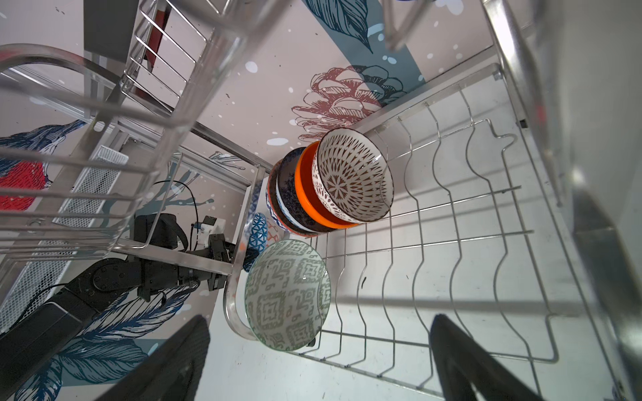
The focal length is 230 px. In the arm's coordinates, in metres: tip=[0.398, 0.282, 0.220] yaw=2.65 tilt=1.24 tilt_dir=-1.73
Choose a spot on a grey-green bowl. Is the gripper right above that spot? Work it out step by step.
Grey-green bowl: pixel (287, 295)
Going straight down, the gripper lands at: (466, 350)
Offset right in the picture ≈ -0.189 m
Offset up in the picture ≈ 0.069 m
Picture right, in the arm's axes = (cos(yaw), sin(yaw)) = (cos(2.65), sin(2.65)) = (-0.882, 0.472)
Picture up, in the arm's axes = (-sin(yaw), cos(yaw)) = (-0.472, -0.882)
Move = offset right · picture right + offset up · picture up = -0.189 · (-0.882, 0.472) + 0.069 · (-0.472, -0.882) = (0.134, -0.150) m
New position = tip + move = (0.398, 0.282) + (0.134, -0.150) = (0.532, 0.132) m
Distance to move = √(0.134² + (-0.150)²) = 0.201 m
Lined up (within 0.02 m)? 0.201 ≥ 0.02, so no
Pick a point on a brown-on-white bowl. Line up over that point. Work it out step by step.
Brown-on-white bowl: pixel (350, 177)
Going straight down, the gripper lands at: (466, 350)
Offset right in the picture ≈ -0.059 m
Offset up in the picture ≈ 0.192 m
Picture right, in the arm's axes = (cos(yaw), sin(yaw)) = (cos(2.65), sin(2.65)) = (-0.882, 0.472)
Picture up, in the arm's axes = (-sin(yaw), cos(yaw)) = (-0.472, -0.882)
Move = offset right · picture right + offset up · picture up = -0.059 · (-0.882, 0.472) + 0.192 · (-0.472, -0.882) = (-0.039, -0.197) m
New position = tip + move = (0.398, 0.282) + (-0.039, -0.197) = (0.359, 0.085) m
Distance to move = √((-0.039)² + (-0.197)²) = 0.201 m
Lined up to begin with (within 0.02 m)? 0.201 ≥ 0.02, so no
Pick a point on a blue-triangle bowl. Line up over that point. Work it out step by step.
Blue-triangle bowl: pixel (258, 236)
Going straight down, the gripper lands at: (466, 350)
Offset right in the picture ≈ -0.310 m
Offset up in the picture ≈ 0.205 m
Picture right, in the arm's axes = (cos(yaw), sin(yaw)) = (cos(2.65), sin(2.65)) = (-0.882, 0.472)
Picture up, in the arm's axes = (-sin(yaw), cos(yaw)) = (-0.472, -0.882)
Move = offset right · picture right + offset up · picture up = -0.310 · (-0.882, 0.472) + 0.205 · (-0.472, -0.882) = (0.177, -0.327) m
New position = tip + move = (0.398, 0.282) + (0.177, -0.327) = (0.575, -0.045) m
Distance to move = √(0.177² + (-0.327)²) = 0.372 m
Lined up to begin with (within 0.02 m)? 0.372 ≥ 0.02, so no
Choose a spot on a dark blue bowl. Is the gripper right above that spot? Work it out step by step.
Dark blue bowl: pixel (290, 194)
Going straight down, the gripper lands at: (466, 350)
Offset right in the picture ≈ -0.107 m
Offset up in the picture ≈ 0.156 m
Picture right, in the arm's axes = (cos(yaw), sin(yaw)) = (cos(2.65), sin(2.65)) = (-0.882, 0.472)
Picture up, in the arm's axes = (-sin(yaw), cos(yaw)) = (-0.472, -0.882)
Move = offset right · picture right + offset up · picture up = -0.107 · (-0.882, 0.472) + 0.156 · (-0.472, -0.882) = (0.021, -0.188) m
New position = tip + move = (0.398, 0.282) + (0.021, -0.188) = (0.419, 0.094) m
Distance to move = √(0.021² + (-0.188)²) = 0.189 m
Lined up (within 0.02 m)? 0.189 ≥ 0.02, so no
